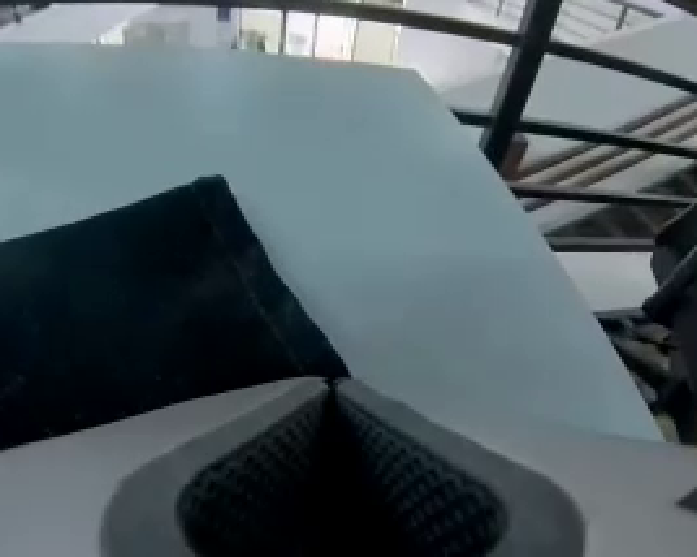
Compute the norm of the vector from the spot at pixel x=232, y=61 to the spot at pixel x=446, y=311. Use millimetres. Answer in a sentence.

That's roughly 387 millimeters.

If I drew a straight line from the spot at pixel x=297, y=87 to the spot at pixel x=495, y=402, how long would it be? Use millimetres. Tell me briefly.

Just about 345 millimeters.

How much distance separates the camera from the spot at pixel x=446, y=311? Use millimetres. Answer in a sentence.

It's 205 millimeters away.

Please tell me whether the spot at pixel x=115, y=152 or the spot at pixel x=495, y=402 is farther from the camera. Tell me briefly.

The spot at pixel x=115, y=152.

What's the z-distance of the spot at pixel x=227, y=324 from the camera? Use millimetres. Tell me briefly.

Roughly 165 millimeters.

